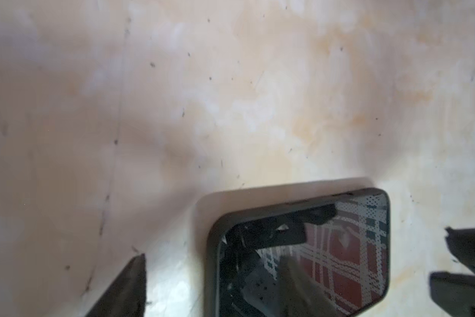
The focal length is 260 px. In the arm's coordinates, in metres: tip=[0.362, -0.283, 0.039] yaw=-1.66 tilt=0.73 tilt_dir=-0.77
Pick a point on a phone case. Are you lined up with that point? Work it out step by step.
Phone case: pixel (211, 279)
Going straight down, the gripper lands at: (181, 250)
Gap right in the image ~ 0.014 m
Gap up in the image ~ -0.013 m
Image right, in the arm's axes = (cos(yaw), sin(yaw)) = (cos(-1.66), sin(-1.66)) = (-0.089, -0.996)
Image up, in the arm's axes = (-sin(yaw), cos(yaw)) = (0.996, -0.089)
Move = gap right * image right + gap up * image up = 0.014 * (-0.089, -0.996) + (-0.013) * (0.996, -0.089) = (-0.014, -0.013) m
New position = tip + move = (0.362, -0.283) + (-0.014, -0.013) = (0.348, -0.296) m
Distance to move = sqrt((-0.014)**2 + (-0.013)**2) = 0.019 m
Lined up (within 0.02 m)? 0.019 < 0.02, so yes
